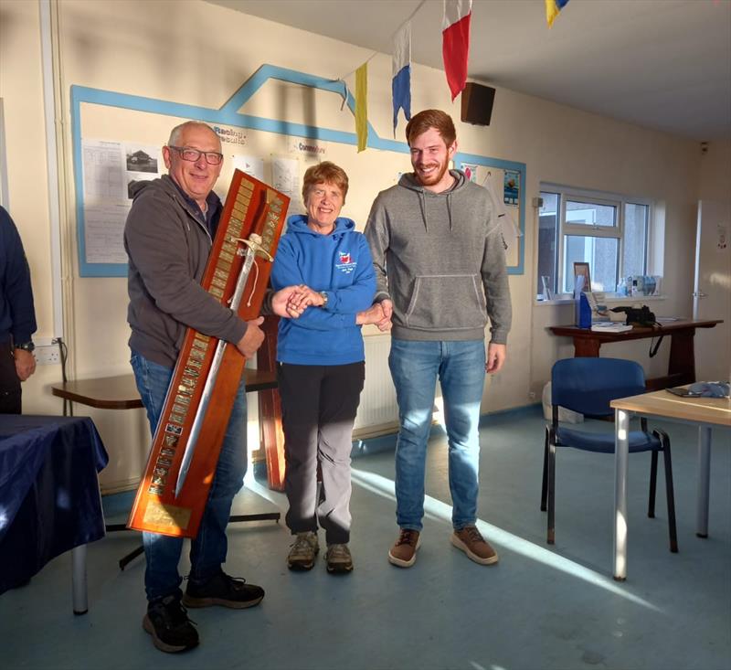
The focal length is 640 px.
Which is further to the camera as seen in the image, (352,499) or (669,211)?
(669,211)

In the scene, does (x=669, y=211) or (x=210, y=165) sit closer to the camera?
(x=210, y=165)

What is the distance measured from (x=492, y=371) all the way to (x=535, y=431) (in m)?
2.34

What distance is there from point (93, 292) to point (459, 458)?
1850 millimetres

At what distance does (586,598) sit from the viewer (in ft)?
7.13

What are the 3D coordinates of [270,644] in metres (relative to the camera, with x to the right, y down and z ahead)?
(-0.28, 0.92, 1.89)

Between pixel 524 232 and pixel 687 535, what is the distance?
2.88 m

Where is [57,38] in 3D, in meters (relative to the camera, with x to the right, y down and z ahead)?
(-1.36, -1.30, 2.80)

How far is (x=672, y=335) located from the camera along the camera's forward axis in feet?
19.7

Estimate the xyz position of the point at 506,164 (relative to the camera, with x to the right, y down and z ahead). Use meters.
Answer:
(1.08, -1.31, 4.88)

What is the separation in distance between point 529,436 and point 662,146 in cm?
375

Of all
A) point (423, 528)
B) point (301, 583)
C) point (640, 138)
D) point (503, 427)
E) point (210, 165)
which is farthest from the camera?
point (640, 138)

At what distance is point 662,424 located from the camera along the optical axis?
490cm

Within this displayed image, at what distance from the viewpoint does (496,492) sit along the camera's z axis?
3.27m

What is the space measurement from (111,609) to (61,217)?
5.59 feet

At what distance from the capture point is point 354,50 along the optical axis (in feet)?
12.8

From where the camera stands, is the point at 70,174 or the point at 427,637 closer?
the point at 427,637

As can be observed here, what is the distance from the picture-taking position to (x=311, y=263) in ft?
7.22

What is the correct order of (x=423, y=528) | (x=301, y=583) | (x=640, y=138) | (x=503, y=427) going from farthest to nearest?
(x=640, y=138)
(x=503, y=427)
(x=423, y=528)
(x=301, y=583)

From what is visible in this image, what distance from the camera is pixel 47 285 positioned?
2857 mm

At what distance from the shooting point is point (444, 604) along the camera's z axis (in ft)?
6.99

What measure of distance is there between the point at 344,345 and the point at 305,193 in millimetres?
560

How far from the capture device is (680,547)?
2.61 m
